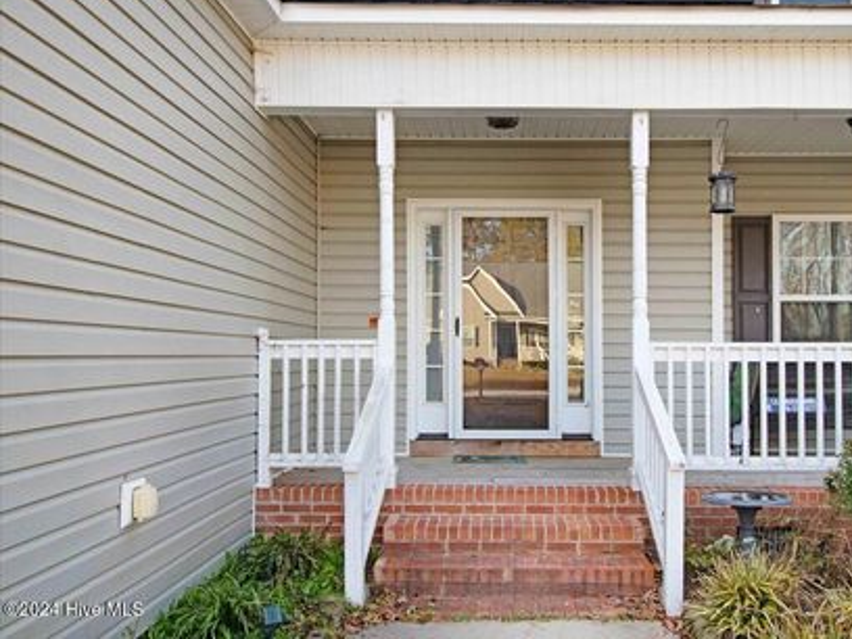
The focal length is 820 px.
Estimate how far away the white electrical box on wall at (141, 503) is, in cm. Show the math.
Opposite edges: (139, 478), (139, 523)
Physical size ≈ 19.0 cm
Size in pixels = 523 − 478 = 45 px
Distance from the camera = focal length × physical size / size in pixels = 820 × 19.0 / 45 = 346.2 cm
